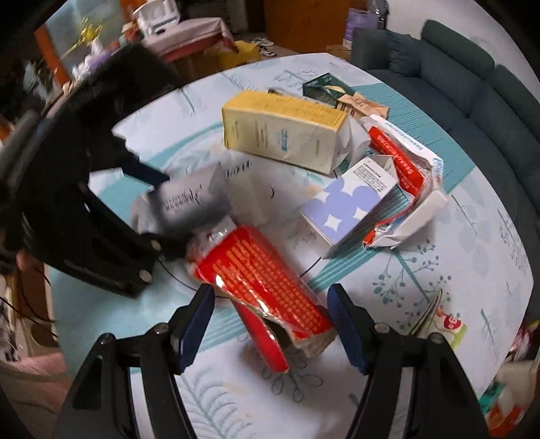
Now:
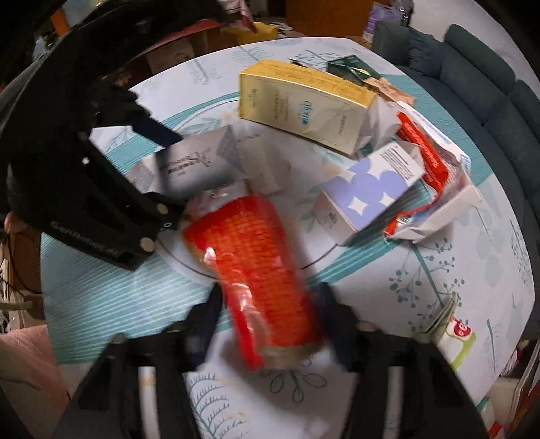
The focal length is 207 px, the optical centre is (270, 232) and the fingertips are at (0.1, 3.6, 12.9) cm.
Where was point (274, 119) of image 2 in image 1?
[257, 148]
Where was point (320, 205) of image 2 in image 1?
[301, 224]
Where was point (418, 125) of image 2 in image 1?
[390, 136]
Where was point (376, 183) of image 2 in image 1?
[349, 200]
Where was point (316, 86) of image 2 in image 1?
[290, 114]
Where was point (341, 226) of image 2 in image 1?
[320, 242]
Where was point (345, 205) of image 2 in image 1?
[322, 223]
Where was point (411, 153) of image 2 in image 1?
[385, 165]
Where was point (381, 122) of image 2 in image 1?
[354, 139]
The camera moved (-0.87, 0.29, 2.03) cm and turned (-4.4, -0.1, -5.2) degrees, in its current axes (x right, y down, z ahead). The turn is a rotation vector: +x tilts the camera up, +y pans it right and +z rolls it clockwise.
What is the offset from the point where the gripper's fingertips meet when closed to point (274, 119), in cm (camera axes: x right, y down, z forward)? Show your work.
Same point in image 1: (257, 148)
Lens distortion: too large to triangulate
Depth ≈ 17.5 cm
Right of the camera ≈ 0.4 cm
Down from the camera ≈ -10.7 cm
From the fingertips = (right, down, depth) - fingertips = (0.4, -10.7, 17.5) - (0.1, 3.6, 12.9) = (0.3, -14.3, 4.6) cm
If I closed now, would that point be between the fingertips? no
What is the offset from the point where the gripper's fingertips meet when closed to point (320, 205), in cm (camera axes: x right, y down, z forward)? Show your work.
Same point in image 1: (301, 224)
Lens distortion: small
With the camera's turn undone = (301, 224) rotated by (4.4, 0.1, 5.2) degrees = (303, 211)
Shift in x = 303 - 320 = -17 px
Pixels from centre = 303 - 270 = 33 px
Depth = (focal length · move right - pixels from centre · move ahead) / shift = (207 · (-0.87) - 33 · 2.03) / (-17) = (-180.09 - 66.99) / (-17) = -247.08 / (-17) = 14.5 cm
Right of the camera = (x - centre x) · depth / focal length = (320 - 270) · 14.5 / 207 = 3.5 cm
Down from the camera = (y - centre y) · depth / focal length = (205 - 232) · 14.5 / 207 = -1.9 cm
From the fingertips = (right, down, depth) - fingertips = (3.5, -1.9, 14.5) - (0.1, 3.6, 12.9) = (3.4, -5.5, 1.6) cm
If I closed now, would that point be between the fingertips? no
